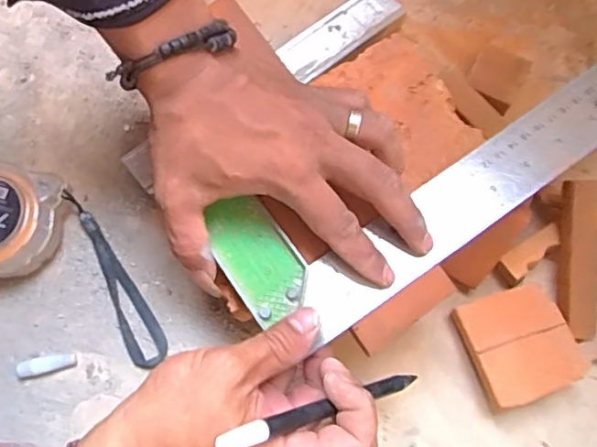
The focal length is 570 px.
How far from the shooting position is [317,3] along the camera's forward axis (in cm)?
44.3

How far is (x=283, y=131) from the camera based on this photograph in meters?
0.29

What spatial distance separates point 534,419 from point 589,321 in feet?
0.23

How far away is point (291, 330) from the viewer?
294mm

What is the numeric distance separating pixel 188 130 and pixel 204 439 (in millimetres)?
147

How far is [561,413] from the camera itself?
0.36 meters

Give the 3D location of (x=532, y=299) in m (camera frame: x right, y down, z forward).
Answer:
(0.148, 0.048, 0.363)

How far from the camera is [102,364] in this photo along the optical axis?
0.38 m

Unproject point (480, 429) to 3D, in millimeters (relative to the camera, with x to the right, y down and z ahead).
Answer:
(116, 131, 365)

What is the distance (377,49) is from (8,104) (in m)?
0.27

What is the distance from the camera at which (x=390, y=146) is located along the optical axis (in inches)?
12.27

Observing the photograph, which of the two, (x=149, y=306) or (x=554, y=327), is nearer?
(x=554, y=327)

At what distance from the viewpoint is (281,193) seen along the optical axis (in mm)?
296

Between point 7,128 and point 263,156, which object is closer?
point 263,156

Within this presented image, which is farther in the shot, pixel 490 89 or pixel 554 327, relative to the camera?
pixel 490 89

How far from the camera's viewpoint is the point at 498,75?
1.344 feet

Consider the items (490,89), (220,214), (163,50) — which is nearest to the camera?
(163,50)

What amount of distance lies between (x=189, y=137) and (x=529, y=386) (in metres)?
0.24

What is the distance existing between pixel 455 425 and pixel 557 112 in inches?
8.05

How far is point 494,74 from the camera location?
0.41 meters

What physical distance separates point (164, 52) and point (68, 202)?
0.18 m

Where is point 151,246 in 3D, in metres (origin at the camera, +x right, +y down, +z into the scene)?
(-0.103, 0.016, 0.401)

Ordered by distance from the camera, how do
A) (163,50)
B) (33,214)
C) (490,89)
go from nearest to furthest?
(163,50) < (33,214) < (490,89)
